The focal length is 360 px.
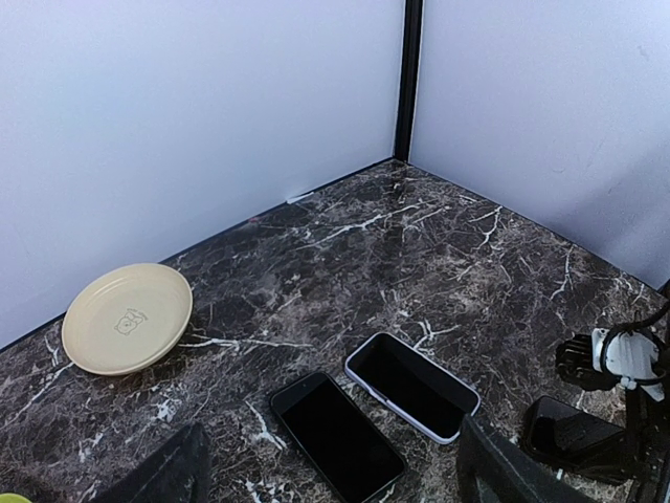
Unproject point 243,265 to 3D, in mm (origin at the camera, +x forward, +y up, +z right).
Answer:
(545, -19, -128)

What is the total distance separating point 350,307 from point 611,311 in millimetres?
432

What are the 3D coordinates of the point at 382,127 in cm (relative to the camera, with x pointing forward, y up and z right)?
(83.3, 30.5, 13.6)

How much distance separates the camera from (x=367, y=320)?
1.511 feet

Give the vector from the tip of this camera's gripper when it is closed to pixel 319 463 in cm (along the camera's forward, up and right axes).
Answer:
(21.1, -14.7, -0.9)

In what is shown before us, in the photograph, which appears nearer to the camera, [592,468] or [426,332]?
[592,468]

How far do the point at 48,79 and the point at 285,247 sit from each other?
0.440 meters

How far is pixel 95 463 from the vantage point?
285 mm

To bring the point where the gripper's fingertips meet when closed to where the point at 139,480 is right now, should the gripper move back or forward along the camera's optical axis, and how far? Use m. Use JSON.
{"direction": "back", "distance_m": 0.033}

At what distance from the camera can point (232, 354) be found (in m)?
0.416

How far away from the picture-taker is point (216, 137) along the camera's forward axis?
21.62 inches

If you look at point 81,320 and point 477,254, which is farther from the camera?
point 477,254

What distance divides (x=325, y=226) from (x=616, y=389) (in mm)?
529

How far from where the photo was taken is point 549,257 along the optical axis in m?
0.559

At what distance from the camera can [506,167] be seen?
72.6cm

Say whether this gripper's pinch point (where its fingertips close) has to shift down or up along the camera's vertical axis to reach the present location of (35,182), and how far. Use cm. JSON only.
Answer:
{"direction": "up", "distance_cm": 14.9}

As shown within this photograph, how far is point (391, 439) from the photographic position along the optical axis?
0.331m

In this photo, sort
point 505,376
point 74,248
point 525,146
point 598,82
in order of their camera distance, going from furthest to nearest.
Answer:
point 525,146
point 598,82
point 74,248
point 505,376

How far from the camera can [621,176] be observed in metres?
0.523

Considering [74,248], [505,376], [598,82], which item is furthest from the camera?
[598,82]

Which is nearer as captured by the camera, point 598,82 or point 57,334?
point 57,334

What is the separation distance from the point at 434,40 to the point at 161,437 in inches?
35.21

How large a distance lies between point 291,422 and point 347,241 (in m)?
0.328

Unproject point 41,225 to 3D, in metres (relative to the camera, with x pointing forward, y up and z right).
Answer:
(0.398, 0.039, -0.406)

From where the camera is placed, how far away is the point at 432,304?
48.1 cm

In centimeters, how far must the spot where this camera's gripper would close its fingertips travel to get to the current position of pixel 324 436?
26.6

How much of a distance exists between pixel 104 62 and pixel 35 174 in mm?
176
